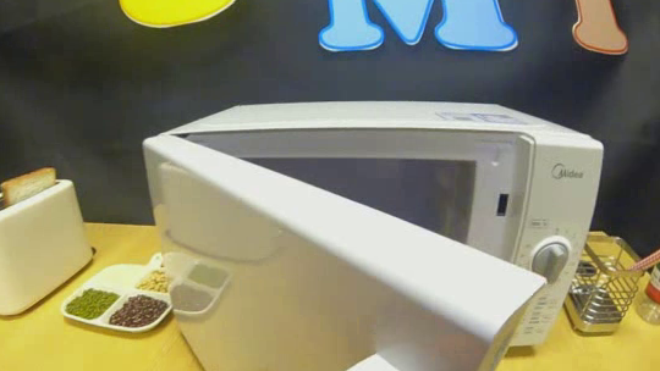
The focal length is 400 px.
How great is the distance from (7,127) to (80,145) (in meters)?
0.223

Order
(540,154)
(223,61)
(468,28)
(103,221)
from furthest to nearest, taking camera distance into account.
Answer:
(103,221), (223,61), (468,28), (540,154)

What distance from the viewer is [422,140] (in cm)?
30.1

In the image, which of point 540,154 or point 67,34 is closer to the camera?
point 540,154

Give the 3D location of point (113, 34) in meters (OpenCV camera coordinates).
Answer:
(-0.405, -0.365, 0.668)

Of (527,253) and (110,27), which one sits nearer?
(527,253)

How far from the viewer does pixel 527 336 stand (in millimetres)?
345

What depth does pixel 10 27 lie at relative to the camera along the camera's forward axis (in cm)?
64.6

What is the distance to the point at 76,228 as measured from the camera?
20.63 inches

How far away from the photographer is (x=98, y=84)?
69.5cm

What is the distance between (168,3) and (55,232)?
1.739 ft

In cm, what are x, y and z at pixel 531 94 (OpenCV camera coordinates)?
(35.9, -18.1, 61.5)

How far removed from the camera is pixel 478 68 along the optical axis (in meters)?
0.623

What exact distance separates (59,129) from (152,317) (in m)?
0.586

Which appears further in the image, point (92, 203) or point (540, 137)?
point (92, 203)

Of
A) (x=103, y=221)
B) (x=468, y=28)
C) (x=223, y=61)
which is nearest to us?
(x=468, y=28)

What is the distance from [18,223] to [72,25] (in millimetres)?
546

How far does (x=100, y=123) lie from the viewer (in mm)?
716

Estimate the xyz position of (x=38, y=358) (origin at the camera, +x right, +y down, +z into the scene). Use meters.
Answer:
(-0.312, 0.222, 0.318)

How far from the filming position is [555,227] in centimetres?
30.1

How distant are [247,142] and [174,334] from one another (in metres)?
0.265

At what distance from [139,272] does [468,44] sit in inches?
26.52

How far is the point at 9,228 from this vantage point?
37.6cm
